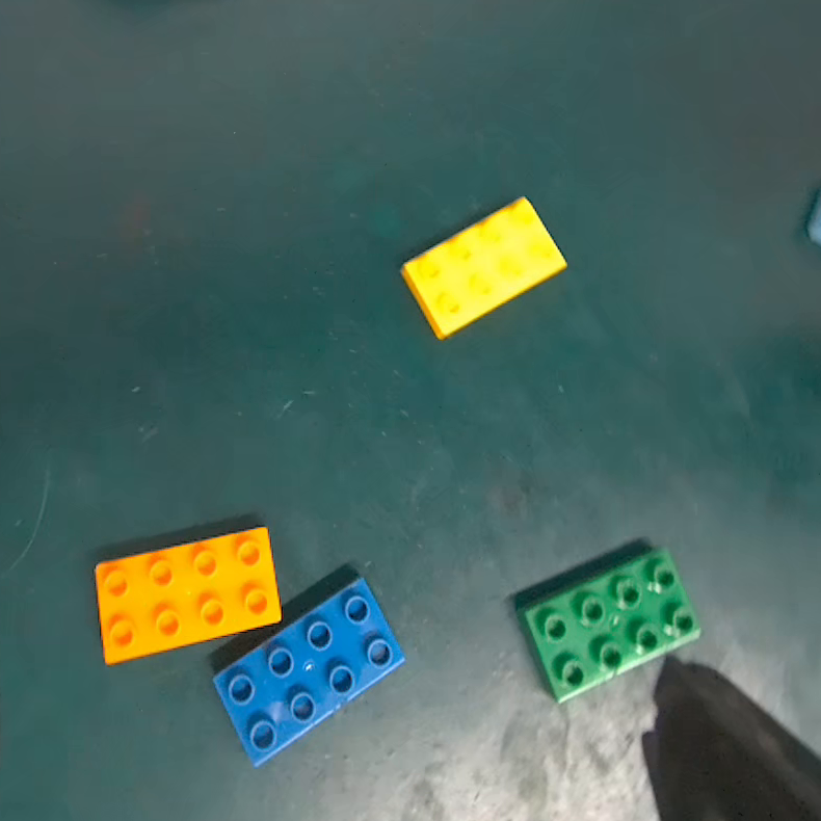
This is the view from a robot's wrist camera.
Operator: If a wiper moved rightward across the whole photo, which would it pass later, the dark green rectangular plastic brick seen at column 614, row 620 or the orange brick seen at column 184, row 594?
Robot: the dark green rectangular plastic brick
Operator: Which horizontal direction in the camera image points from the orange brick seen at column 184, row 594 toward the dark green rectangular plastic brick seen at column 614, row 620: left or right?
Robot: right
